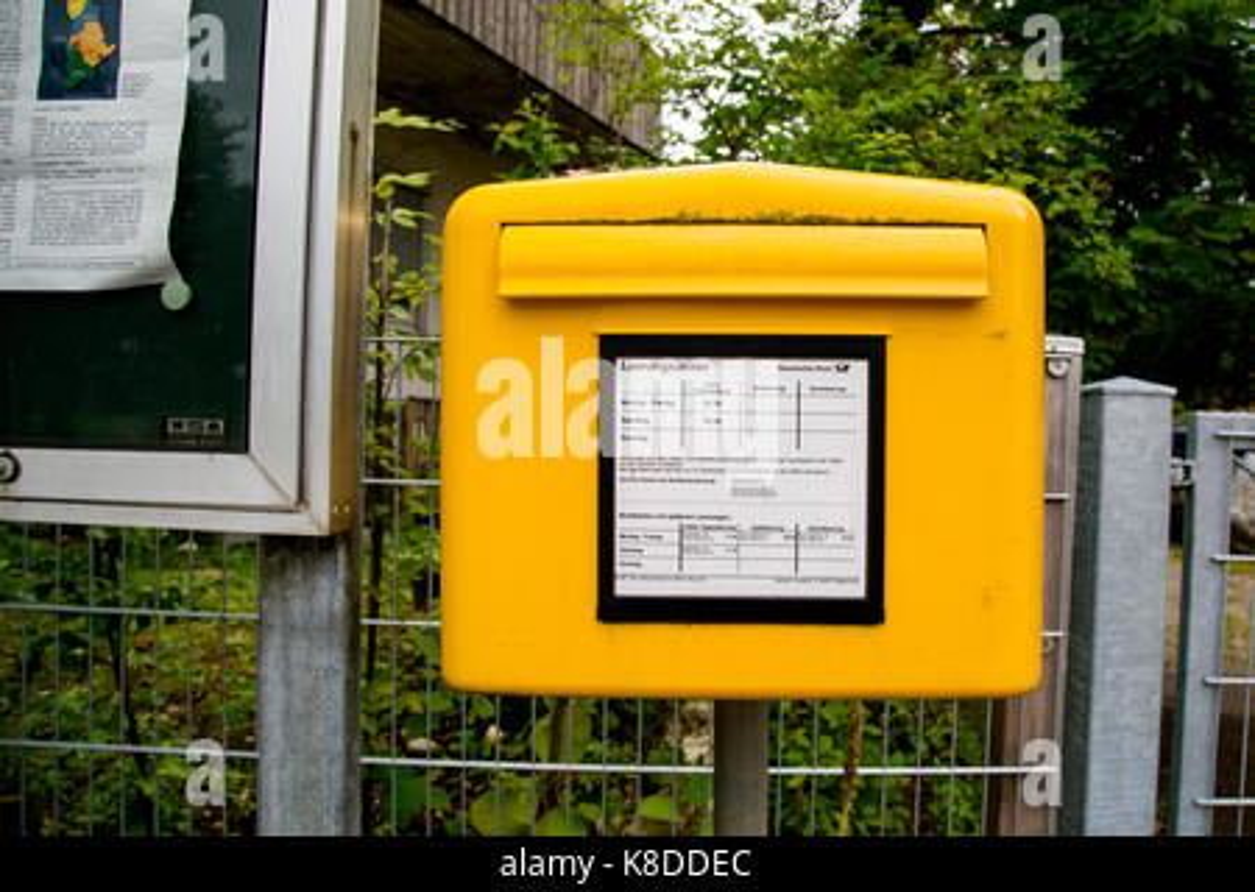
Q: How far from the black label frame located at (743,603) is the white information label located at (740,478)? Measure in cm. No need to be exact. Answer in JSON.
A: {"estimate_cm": 8}
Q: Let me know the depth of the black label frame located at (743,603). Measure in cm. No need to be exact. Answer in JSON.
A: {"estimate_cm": 79}
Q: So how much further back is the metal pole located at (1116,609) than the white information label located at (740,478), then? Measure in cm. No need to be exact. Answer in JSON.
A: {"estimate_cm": 31}
